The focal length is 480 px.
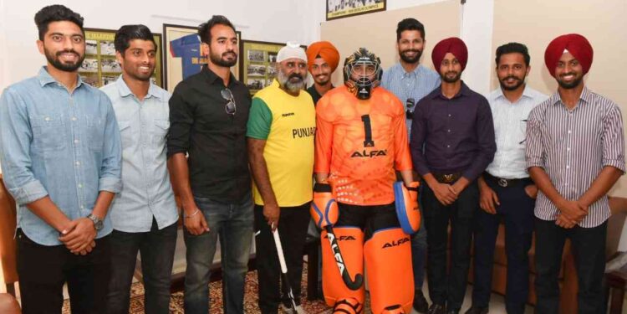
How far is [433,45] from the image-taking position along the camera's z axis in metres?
3.90

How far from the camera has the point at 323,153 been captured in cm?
256

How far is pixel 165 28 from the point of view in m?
4.13

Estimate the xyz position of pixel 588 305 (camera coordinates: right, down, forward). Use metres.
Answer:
(1.41, 0.76, 2.44)

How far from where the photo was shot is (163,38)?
163 inches

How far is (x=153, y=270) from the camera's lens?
2223 mm

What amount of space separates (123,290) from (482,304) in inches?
80.3

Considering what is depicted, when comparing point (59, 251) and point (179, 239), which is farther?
point (179, 239)

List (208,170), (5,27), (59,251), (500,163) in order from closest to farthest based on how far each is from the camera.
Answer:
(59,251)
(208,170)
(500,163)
(5,27)

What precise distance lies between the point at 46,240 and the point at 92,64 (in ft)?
7.62

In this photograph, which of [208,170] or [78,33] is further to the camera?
[208,170]

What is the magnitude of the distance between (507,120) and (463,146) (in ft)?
0.99

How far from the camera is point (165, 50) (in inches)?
163

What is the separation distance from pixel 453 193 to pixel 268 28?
114 inches

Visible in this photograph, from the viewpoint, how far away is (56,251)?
178 cm

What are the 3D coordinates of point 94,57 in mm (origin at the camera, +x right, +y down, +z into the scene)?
(-1705, -776, 3719)

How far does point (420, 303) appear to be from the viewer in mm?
3043

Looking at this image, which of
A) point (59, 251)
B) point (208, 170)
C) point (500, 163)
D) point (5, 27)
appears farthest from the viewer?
point (5, 27)

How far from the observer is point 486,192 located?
276cm

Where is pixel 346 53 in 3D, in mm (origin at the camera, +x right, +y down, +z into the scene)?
(326, -1024, 4707)

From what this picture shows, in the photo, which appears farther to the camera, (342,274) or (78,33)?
(342,274)

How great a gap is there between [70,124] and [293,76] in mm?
1165

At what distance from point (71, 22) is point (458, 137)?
200 cm
